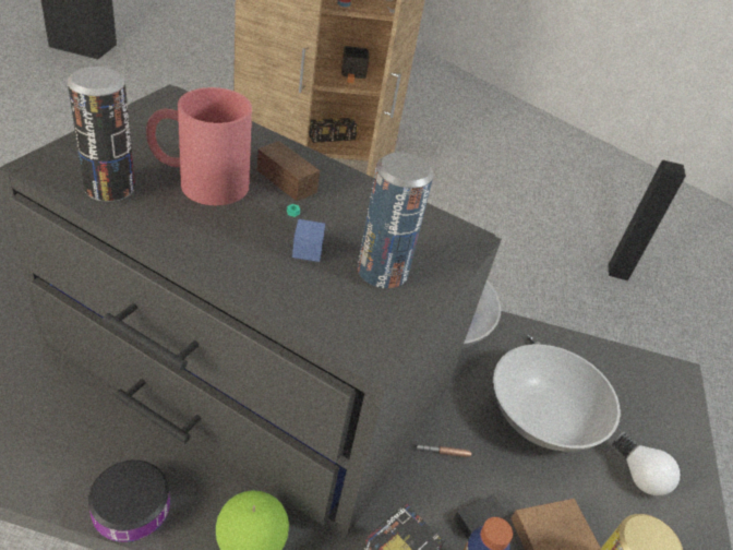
distance from the can seen at x=394, y=218 to point x=562, y=406? Spell it out. forty-eight centimetres
Depth of the can seen at x=394, y=218 from the viewer? Spell it out. sixty-four centimetres
Looking at this photo, what's the depth of the block seen at x=479, y=514? Spell it out. eighty-two centimetres
What's the 3D distance point x=436, y=392 to the block seen at x=479, y=514? Spell it out. sixteen centimetres
Could you tell me how far apart point x=367, y=281 and point x=26, y=180 really are? Spell it out. thirty-nine centimetres
